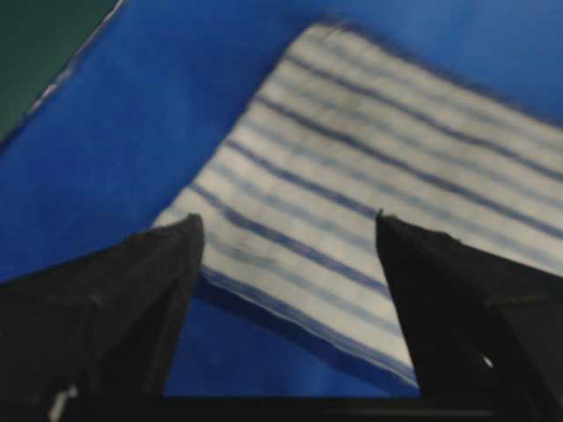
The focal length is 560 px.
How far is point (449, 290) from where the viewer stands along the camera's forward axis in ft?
0.336

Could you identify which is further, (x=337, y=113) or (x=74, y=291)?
(x=337, y=113)

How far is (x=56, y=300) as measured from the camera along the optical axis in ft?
0.273

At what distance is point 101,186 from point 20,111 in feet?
0.180

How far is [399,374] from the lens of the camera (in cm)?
20.5

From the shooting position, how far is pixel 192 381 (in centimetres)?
20.7

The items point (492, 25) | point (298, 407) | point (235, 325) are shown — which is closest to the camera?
point (298, 407)

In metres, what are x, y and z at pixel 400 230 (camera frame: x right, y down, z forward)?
(0.032, 0.006, 0.139)

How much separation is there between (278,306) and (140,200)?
0.074m

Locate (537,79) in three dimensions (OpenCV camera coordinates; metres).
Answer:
(0.125, -0.060, 0.262)

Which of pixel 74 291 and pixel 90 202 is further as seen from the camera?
pixel 90 202

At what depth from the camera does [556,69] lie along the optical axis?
26.5 centimetres

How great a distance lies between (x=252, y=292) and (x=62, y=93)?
0.131 meters

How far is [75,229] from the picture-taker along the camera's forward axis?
231 millimetres

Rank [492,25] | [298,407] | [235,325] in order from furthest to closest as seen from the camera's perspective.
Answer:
[492,25]
[235,325]
[298,407]

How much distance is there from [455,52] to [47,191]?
19.9cm

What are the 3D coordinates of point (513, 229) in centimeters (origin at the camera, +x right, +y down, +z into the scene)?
(9.8, 0.9, 22.7)

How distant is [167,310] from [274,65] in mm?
165

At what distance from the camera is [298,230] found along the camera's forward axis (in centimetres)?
22.9

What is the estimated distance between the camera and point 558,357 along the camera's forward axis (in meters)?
0.072

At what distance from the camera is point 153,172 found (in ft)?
0.796

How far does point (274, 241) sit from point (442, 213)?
7.1 centimetres

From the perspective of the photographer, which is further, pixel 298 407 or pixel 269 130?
pixel 269 130
